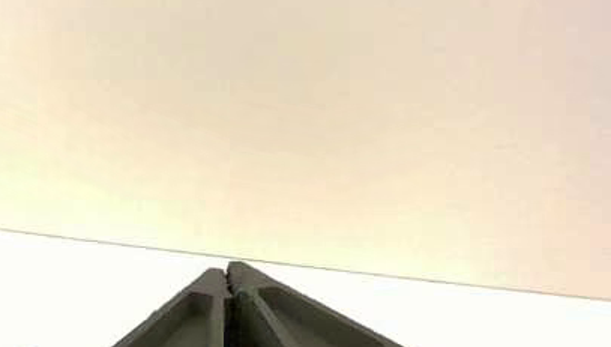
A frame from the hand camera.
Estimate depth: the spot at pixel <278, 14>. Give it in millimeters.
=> It's roughly 654 mm from the lens.
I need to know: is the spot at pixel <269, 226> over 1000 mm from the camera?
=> Nope
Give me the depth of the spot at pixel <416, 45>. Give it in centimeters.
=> Its depth is about 64.7 cm.
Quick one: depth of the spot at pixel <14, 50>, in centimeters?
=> About 73.2 cm.
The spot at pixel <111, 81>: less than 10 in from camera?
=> Nope
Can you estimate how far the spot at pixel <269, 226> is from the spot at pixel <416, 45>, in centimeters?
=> My estimate is 27.2 cm.
